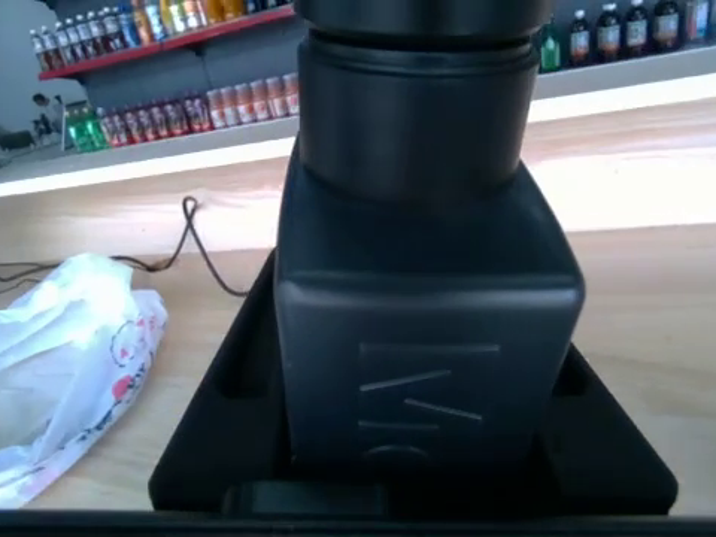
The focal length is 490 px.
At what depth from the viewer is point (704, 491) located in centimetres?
27.5

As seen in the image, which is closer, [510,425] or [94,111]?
[510,425]

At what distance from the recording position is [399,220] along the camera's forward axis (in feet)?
0.213

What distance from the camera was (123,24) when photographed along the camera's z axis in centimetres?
199.8

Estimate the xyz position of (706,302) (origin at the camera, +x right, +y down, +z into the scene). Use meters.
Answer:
(0.295, 0.029, 0.417)

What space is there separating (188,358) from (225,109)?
200.2 centimetres

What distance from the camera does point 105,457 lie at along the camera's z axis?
1.291 ft

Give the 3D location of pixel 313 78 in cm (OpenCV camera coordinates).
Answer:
(-0.6, -2.5, 6.5)

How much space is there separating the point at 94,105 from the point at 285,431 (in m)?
2.896

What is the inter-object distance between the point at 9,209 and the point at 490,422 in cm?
102.8

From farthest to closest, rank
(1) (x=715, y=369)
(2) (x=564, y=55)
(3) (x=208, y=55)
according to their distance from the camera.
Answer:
(3) (x=208, y=55) > (2) (x=564, y=55) > (1) (x=715, y=369)

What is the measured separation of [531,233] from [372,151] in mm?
23

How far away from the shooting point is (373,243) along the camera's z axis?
61mm

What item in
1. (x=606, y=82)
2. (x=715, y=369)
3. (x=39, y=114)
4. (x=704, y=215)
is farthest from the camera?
(x=39, y=114)

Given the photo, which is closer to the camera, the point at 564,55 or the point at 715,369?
the point at 715,369

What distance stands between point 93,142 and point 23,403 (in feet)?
7.073

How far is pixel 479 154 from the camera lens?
0.212 feet

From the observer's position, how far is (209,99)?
2.270 m

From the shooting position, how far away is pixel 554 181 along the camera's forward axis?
0.553m

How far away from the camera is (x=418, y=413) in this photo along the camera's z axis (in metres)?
0.067

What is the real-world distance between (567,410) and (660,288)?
0.440 m

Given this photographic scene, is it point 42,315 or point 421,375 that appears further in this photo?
point 42,315

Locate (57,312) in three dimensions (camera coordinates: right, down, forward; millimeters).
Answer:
(-356, 52, 568)
